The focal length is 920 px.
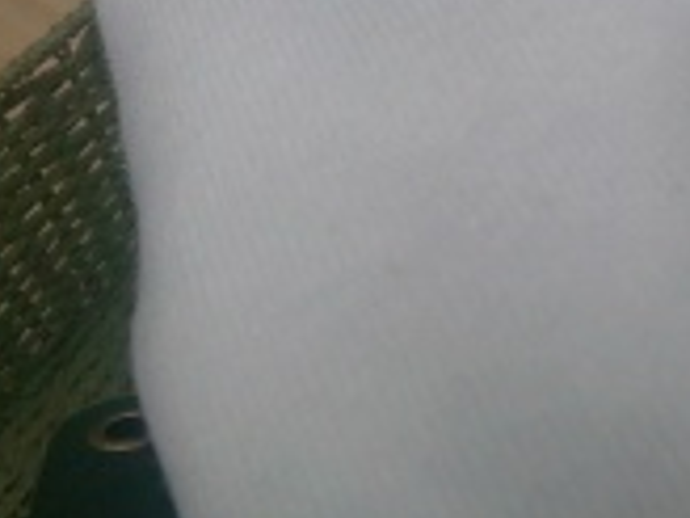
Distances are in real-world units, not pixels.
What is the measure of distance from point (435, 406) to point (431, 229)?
0.01 meters

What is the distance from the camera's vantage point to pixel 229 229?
0.06m

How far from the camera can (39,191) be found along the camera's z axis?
1.033ft

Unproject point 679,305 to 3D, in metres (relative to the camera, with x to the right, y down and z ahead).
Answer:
(0.019, 0.003, 0.050)

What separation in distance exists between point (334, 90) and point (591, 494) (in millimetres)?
31

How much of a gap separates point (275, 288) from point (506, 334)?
0.052ft

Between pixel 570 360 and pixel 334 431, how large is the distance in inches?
0.63

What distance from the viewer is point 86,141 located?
32.2 cm

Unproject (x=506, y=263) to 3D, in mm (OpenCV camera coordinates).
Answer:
(10, 0, 55)

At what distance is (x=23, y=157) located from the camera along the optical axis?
303 mm

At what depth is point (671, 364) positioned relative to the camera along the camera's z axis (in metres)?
0.05

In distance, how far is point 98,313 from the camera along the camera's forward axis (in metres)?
0.37

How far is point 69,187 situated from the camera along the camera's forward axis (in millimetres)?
326

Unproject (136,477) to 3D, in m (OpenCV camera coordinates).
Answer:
(-0.017, 0.018, 0.082)

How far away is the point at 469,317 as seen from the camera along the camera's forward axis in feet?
0.18

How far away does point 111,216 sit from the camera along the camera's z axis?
35.3 centimetres
